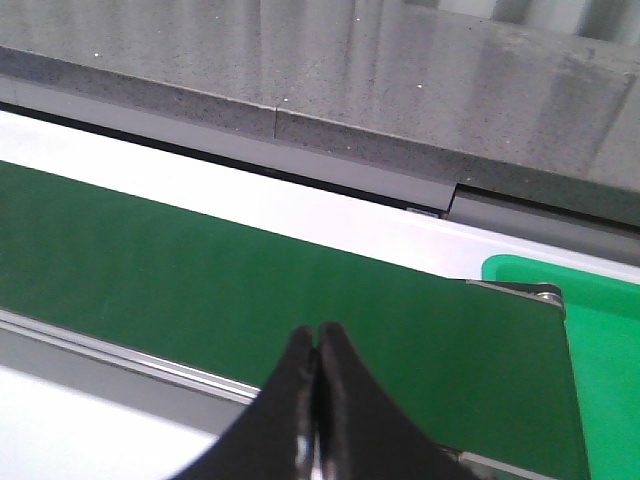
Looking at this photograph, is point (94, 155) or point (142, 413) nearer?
point (142, 413)

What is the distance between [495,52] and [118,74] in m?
0.586

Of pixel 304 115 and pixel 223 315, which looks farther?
pixel 304 115

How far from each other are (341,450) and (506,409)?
0.286 m

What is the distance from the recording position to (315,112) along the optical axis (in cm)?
56.2

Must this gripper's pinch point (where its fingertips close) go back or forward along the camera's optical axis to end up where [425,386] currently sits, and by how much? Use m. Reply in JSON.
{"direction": "forward", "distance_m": 0.206}

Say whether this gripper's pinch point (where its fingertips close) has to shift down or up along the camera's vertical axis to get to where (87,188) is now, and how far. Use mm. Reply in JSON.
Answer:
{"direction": "up", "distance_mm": 68}

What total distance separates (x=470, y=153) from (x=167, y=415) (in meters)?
0.387

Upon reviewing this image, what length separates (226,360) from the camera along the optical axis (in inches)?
12.60

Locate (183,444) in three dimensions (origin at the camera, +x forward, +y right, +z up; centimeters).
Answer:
(34.2, -9.2, -14.9)

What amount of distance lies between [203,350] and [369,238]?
0.872ft

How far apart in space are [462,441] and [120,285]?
253 millimetres

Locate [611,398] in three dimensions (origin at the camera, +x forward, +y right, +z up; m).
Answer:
(0.411, 0.244, -0.141)

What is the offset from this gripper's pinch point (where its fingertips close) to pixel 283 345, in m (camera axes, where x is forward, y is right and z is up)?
(0.218, -0.026, -0.048)

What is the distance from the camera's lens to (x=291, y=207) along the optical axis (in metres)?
0.571

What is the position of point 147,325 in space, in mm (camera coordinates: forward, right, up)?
(335, -115, -66)

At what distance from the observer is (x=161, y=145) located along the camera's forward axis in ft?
2.089

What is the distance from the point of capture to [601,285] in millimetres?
481

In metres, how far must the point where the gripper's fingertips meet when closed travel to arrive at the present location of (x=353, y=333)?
0.239

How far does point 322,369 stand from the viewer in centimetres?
9.5

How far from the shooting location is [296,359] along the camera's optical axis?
9.8 centimetres

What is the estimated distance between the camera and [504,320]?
1.235ft

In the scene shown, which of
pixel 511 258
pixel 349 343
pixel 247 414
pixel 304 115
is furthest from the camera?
pixel 304 115

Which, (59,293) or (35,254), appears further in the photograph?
(35,254)

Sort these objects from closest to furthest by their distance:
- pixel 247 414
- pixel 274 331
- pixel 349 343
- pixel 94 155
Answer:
pixel 247 414
pixel 349 343
pixel 274 331
pixel 94 155

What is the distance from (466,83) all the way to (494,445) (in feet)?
1.728

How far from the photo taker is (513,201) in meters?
0.562
